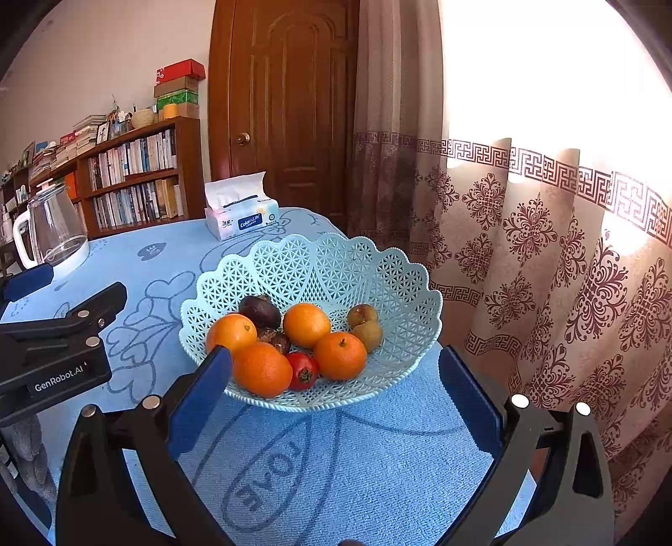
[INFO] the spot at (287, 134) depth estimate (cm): 119.6
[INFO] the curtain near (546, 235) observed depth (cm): 36.9
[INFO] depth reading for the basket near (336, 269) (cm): 29.4
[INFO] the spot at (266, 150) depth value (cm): 122.8
